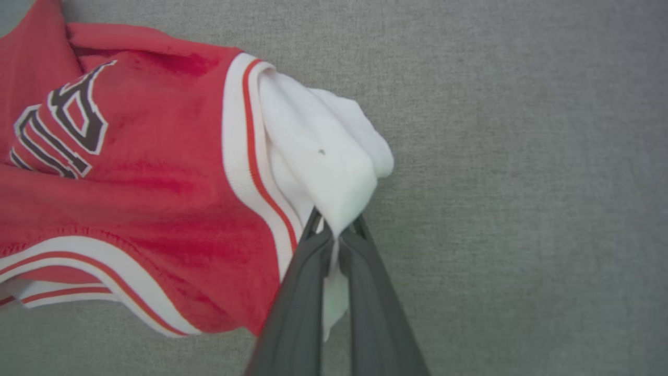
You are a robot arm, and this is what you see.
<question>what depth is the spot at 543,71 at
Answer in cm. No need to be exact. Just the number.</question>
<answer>15</answer>
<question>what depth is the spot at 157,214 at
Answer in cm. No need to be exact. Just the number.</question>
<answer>12</answer>
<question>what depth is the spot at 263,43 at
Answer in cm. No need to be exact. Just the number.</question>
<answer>17</answer>
